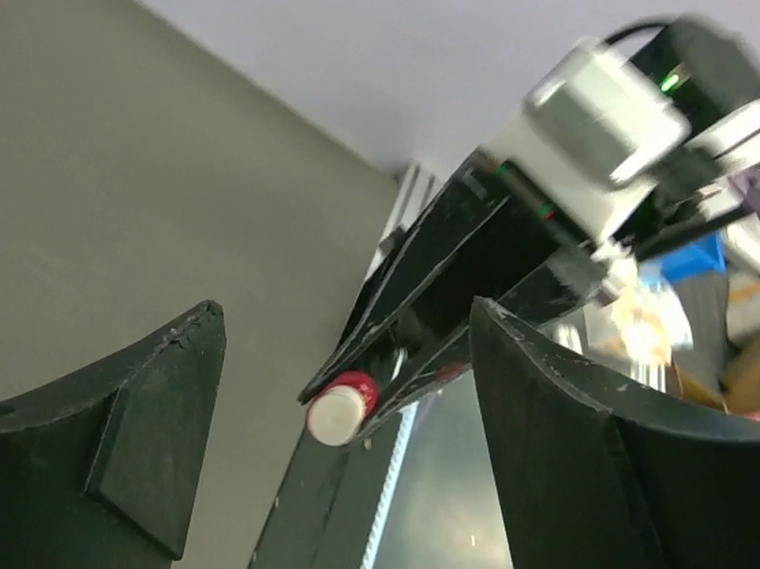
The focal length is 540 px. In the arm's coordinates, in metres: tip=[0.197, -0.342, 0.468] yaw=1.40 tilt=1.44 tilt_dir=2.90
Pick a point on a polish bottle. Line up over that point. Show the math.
Polish bottle: at (341, 408)
Where the gripper would land: (130, 490)
Offset right in the image ≈ 0.014 m
Offset up in the image ≈ -0.019 m, ignoring height (the point only appears above the landing spot because of the viewpoint)
Image right, in the arm's axes = (cos(yaw), sin(yaw)) = (cos(1.40), sin(1.40)) = (0.170, 0.985)
Image up, in the arm's axes = (-sin(yaw), cos(yaw)) = (-0.985, 0.170)
Move = offset right * image right + offset up * image up = 0.014 * (0.170, 0.985) + (-0.019) * (-0.985, 0.170) = (0.021, 0.011) m
New position = tip + move = (0.197, -0.342) + (0.021, 0.011) = (0.218, -0.331) m
Distance to move = sqrt(0.021^2 + 0.011^2) = 0.024 m
Already lined up (within 0.02 m)? 0.024 >= 0.02, so no
